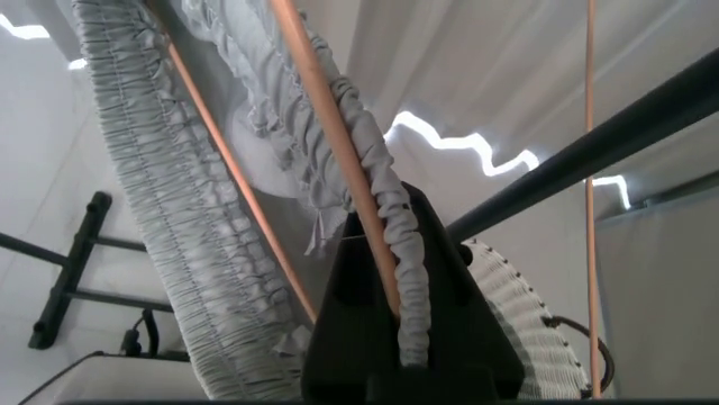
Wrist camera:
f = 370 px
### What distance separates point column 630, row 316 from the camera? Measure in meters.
1.149 meters.

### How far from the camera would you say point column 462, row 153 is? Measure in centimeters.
130.3 centimeters.

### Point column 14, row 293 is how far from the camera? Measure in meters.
0.902 meters.

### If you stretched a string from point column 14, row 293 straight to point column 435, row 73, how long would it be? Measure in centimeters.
124.4 centimeters.

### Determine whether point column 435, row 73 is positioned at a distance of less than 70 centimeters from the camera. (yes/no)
No.

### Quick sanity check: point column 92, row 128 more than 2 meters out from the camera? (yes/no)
No.

